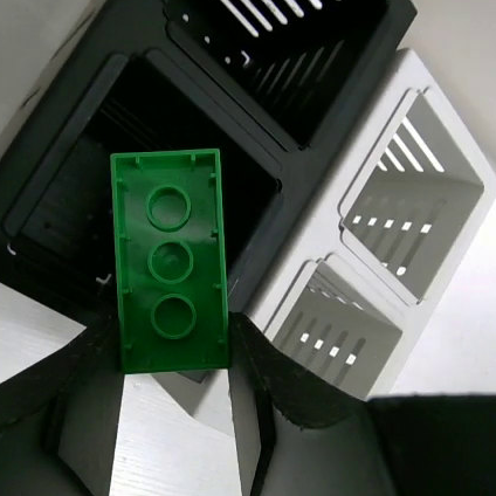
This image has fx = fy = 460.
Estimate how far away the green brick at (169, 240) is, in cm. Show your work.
Real size ≈ 6.4 cm
Edge pixels: (165, 152), (176, 369)
Apparent size = √((176 − 165)² + (369 − 152)²) = 217 px
Depth = focal length × real size ÷ apparent size = 460 × 6.4 ÷ 217 = 13.6 cm
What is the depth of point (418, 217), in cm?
26.7
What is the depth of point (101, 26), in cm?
14.2
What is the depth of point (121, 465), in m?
0.325
